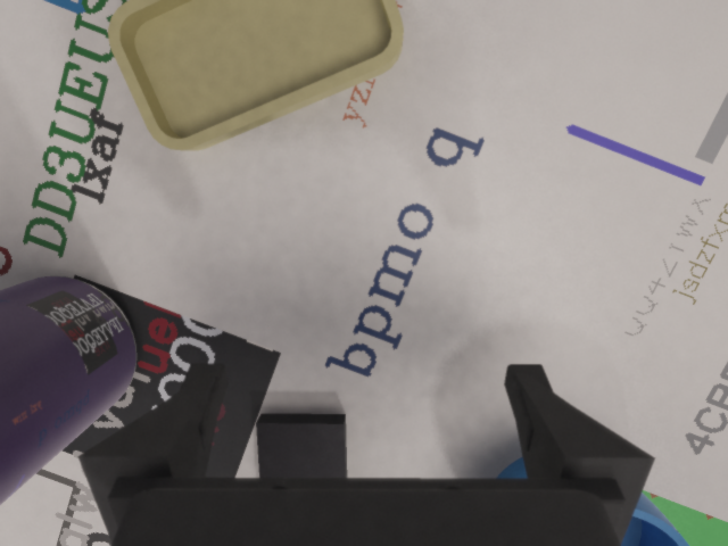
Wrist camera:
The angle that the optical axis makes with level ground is 77°.
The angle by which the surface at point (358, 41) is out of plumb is 90°.
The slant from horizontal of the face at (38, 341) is 90°.
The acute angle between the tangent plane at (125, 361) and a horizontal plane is 90°.
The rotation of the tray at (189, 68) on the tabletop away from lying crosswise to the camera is 22°.
